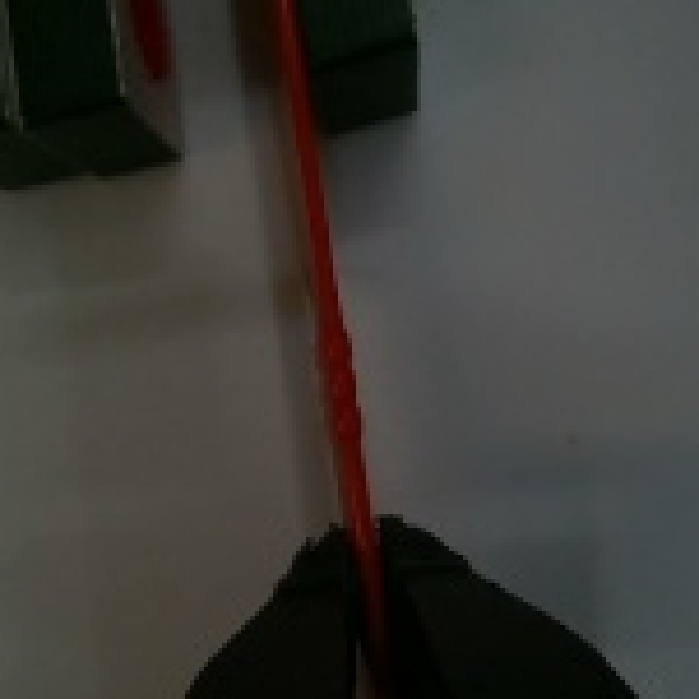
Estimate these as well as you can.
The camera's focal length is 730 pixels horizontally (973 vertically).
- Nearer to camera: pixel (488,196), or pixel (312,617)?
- Pixel (312,617) is nearer.
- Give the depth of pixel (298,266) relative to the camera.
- I'd estimate 16.3 centimetres.
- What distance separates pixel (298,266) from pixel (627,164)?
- I'd say 7.3 centimetres.
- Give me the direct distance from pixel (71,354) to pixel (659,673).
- Around 14.4 centimetres, point to point.
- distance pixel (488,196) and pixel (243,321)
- Close to 5.8 centimetres.
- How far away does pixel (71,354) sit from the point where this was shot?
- 16.8 centimetres from the camera.
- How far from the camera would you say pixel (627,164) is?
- It's about 15.9 centimetres away.
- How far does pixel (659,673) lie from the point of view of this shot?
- Looks like 15.5 centimetres.
